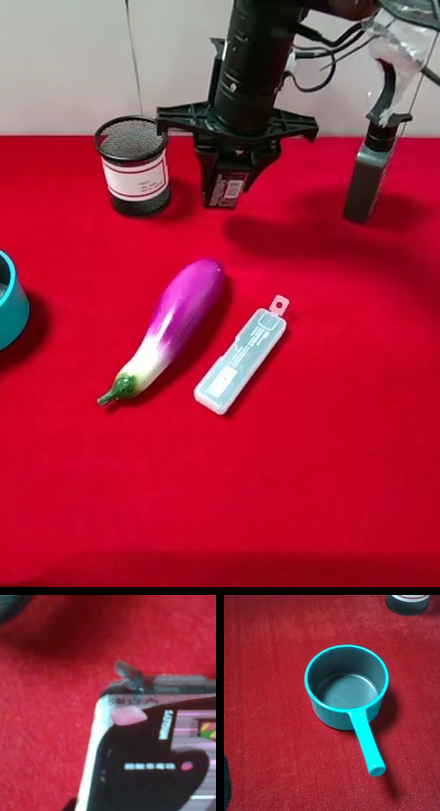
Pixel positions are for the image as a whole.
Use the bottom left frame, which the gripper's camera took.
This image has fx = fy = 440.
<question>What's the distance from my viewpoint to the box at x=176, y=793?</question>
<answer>86 millimeters</answer>
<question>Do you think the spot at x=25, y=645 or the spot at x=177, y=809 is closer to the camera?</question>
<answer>The spot at x=177, y=809</answer>
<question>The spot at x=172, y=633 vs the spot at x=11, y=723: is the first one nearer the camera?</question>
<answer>Yes</answer>
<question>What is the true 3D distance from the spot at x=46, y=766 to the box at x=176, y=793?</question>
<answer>132 millimeters</answer>
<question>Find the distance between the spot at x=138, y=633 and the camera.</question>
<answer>181 millimeters</answer>
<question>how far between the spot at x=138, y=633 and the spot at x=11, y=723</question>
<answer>73 millimeters</answer>
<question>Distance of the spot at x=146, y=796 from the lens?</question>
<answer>86 millimeters</answer>
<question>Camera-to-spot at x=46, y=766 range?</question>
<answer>211 millimeters</answer>
